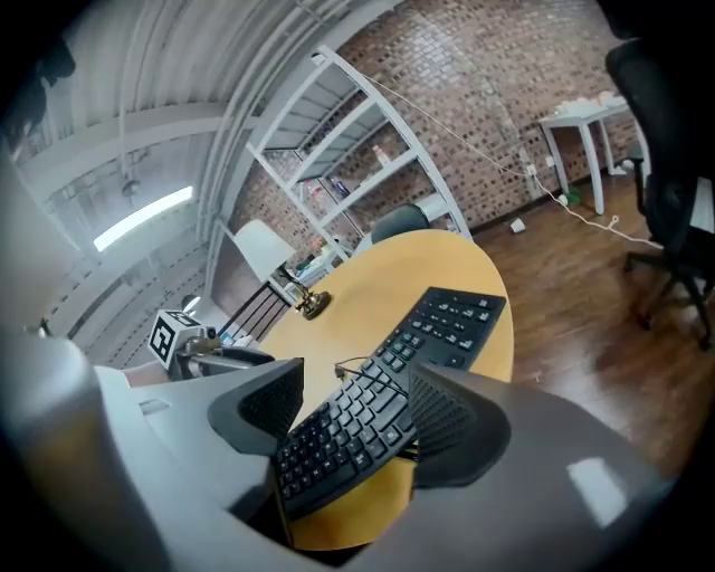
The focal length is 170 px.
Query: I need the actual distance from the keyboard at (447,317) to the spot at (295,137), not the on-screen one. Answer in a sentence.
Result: The direct distance between the keyboard at (447,317) and the spot at (295,137) works out to 6.7 ft.
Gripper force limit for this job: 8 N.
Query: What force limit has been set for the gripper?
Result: 8 N
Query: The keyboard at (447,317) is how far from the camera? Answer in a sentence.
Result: In camera coordinates, the keyboard at (447,317) has a depth of 0.7 ft.
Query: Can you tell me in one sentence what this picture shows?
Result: A wide fisheye view from a gripper shows a black keyboard and a lamp on a yellowish round-edged table, in a room with brick walls, a wooden floor and white shelving.
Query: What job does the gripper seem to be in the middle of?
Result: Apparently picking up or placing a keyboard
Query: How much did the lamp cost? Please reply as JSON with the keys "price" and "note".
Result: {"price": null, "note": "The photo doesn't show what the lamp cost."}
